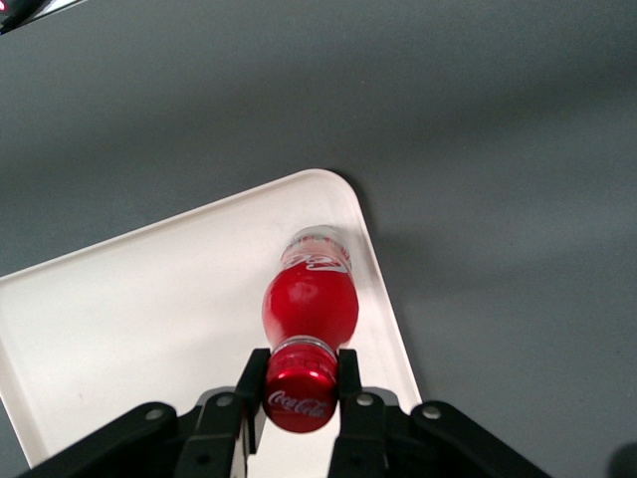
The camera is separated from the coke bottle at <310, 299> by 164mm.
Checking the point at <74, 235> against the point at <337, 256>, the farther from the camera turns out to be the point at <74, 235>.
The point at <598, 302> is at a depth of 290mm.
